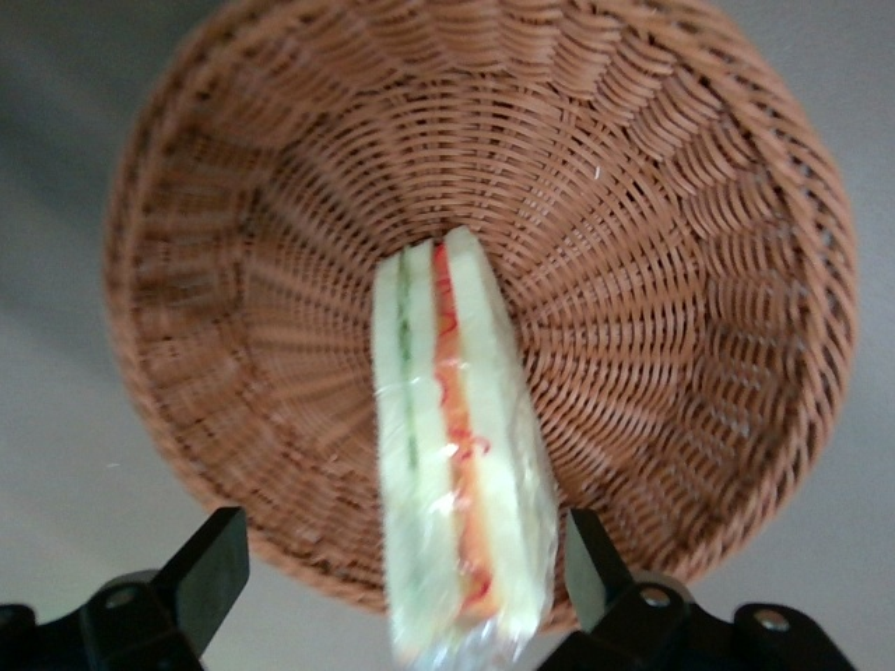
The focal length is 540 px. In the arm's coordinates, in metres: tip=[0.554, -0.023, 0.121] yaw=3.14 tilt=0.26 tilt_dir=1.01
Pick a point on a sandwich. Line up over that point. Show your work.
Sandwich: at (456, 446)
Where the gripper would land: (426, 465)
Error right in the image ~ 0.010 m
Error up in the image ~ 0.006 m
Image right, in the arm's axes = (cos(yaw), sin(yaw)) = (cos(3.14), sin(3.14)) = (-1.000, 0.002)
Image up, in the arm's axes = (-sin(yaw), cos(yaw)) = (-0.002, -1.000)
Move = error right * image right + error up * image up = 0.010 * (-1.000, 0.002) + 0.006 * (-0.002, -1.000) = (-0.010, -0.006) m
Target = tip + move = (0.554, -0.023) + (-0.010, -0.006) = (0.544, -0.029) m
Length of the move = sqrt((-0.010)**2 + (-0.006)**2) = 0.012 m
Lined up to begin with (within 0.02 m)? 0.012 < 0.02, so yes
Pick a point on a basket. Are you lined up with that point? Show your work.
Basket: at (657, 266)
Where the gripper would land: (426, 465)
Error right in the image ~ 0.086 m
Error up in the image ~ 0.053 m
Image right, in the arm's axes = (cos(yaw), sin(yaw)) = (cos(3.14), sin(3.14)) = (-1.000, 0.002)
Image up, in the arm's axes = (-sin(yaw), cos(yaw)) = (-0.002, -1.000)
Move = error right * image right + error up * image up = 0.086 * (-1.000, 0.002) + 0.053 * (-0.002, -1.000) = (-0.086, -0.053) m
Target = tip + move = (0.554, -0.023) + (-0.086, -0.053) = (0.468, -0.076) m
Length of the move = sqrt((-0.086)**2 + (-0.053)**2) = 0.101 m
Lined up (within 0.02 m)? 0.101 >= 0.02, so no
